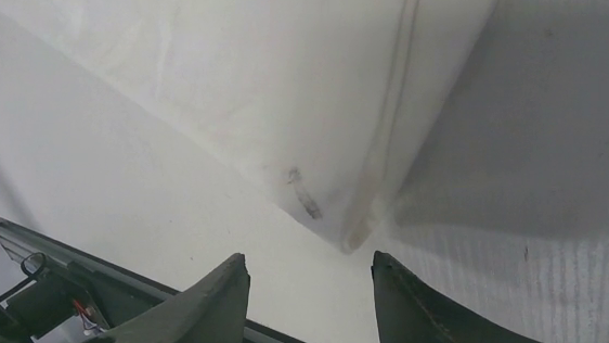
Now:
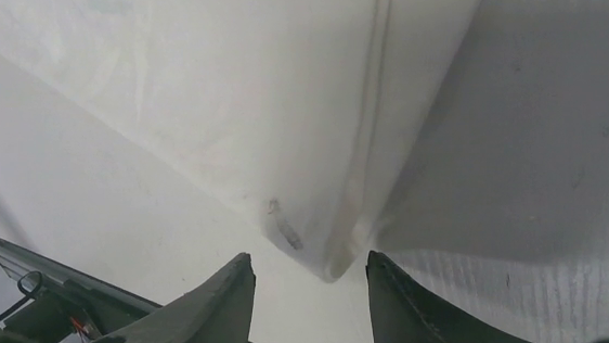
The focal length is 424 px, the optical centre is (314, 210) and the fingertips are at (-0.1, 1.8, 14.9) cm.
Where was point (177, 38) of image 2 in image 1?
[204, 7]
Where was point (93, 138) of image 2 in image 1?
[110, 112]
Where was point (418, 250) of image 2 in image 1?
[435, 225]
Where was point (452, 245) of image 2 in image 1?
[469, 221]
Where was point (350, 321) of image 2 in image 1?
[362, 298]
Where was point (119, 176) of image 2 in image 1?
[134, 152]
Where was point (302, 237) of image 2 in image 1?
[322, 206]
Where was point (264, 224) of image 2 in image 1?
[283, 194]
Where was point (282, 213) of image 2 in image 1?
[302, 183]
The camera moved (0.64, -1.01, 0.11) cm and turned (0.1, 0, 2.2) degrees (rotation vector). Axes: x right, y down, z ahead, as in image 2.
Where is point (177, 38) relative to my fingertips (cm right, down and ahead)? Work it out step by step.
In image 1: (204, 7)
Lens distortion: small
Without the rotation = (204, 7) rotated by (-0.1, 0, -2.2) degrees = (196, 12)
Parallax in y = 12 - 38 = -26 px
Pixels from centre = 12 - 210 = -198 px
Depth = (focal length · move down - pixels from centre · move ahead) / parallax = (424 · (-1.01) - (-198) · 0.11) / (-26) = (-428.24 - (-21.78)) / (-26) = -406.46 / (-26) = 15.6 cm
Right of the camera = (x - centre x) · depth / focal length = (177 - 314) · 15.6 / 424 = -5.0 cm
Down from the camera = (y - centre y) · depth / focal length = (38 - 210) · 15.6 / 424 = -6.3 cm
Offset = (right, down, depth) - fingertips = (-5.0, -6.3, 15.6) - (-0.1, 1.8, 14.9) = (-4.9, -8.1, 0.7) cm
If I closed now, would that point be between the fingertips? no
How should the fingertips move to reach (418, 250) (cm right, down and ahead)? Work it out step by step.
In image 1: (435, 225)
Lens distortion: small
Without the rotation = (435, 225) rotated by (-0.1, 0, -2.2) degrees = (436, 221)
Parallax in y = 221 - 250 = -29 px
Pixels from centre = 221 - 210 = 11 px
Depth = (focal length · move down - pixels from centre · move ahead) / parallax = (424 · (-1.01) - 11 · 0.11) / (-29) = (-428.24 - 1.21) / (-29) = -429.45 / (-29) = 14.8 cm
Right of the camera = (x - centre x) · depth / focal length = (418 - 314) · 14.8 / 424 = 3.6 cm
Down from the camera = (y - centre y) · depth / focal length = (250 - 210) · 14.8 / 424 = 1.4 cm
Offset = (right, down, depth) - fingertips = (3.6, 1.4, 14.8) - (-0.1, 1.8, 14.9) = (3.7, -0.4, -0.1) cm
If I closed now, would that point be between the fingertips? maybe
